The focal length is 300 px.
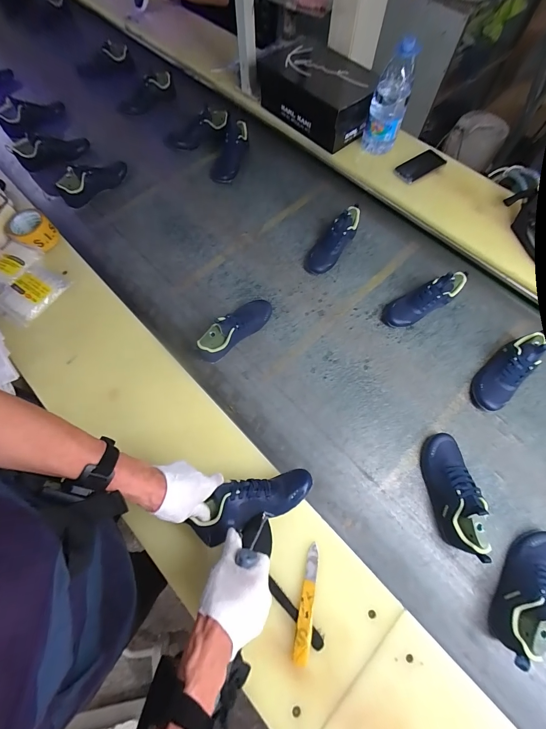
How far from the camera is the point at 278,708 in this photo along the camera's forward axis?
1.519 ft

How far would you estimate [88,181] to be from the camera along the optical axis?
908mm

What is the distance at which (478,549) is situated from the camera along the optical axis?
0.54 m

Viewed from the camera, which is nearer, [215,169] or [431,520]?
[431,520]

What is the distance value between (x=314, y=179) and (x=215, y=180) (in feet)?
1.08

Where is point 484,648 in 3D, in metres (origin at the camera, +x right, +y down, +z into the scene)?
(0.386, 0.516, 0.551)

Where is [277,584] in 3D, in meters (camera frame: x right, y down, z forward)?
(0.008, 0.383, 0.526)

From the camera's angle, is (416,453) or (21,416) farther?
(416,453)

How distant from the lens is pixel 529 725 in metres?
0.51

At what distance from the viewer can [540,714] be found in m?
0.51

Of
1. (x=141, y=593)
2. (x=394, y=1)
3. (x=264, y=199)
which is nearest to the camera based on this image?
(x=141, y=593)

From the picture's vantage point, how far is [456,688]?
1.568ft

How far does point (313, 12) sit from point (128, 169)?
103.9cm

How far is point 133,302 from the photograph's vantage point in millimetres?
789

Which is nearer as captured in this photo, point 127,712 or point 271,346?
point 271,346

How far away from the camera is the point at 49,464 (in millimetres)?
338

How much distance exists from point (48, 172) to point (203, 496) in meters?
1.16

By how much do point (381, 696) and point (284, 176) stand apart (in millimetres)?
1267

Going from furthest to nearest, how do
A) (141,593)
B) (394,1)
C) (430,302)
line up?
(394,1)
(430,302)
(141,593)

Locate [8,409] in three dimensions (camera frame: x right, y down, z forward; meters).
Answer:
(-0.272, 0.046, 0.310)

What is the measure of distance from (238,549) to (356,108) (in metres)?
1.20

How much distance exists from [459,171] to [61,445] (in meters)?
1.25

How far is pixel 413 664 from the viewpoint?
19.08 inches
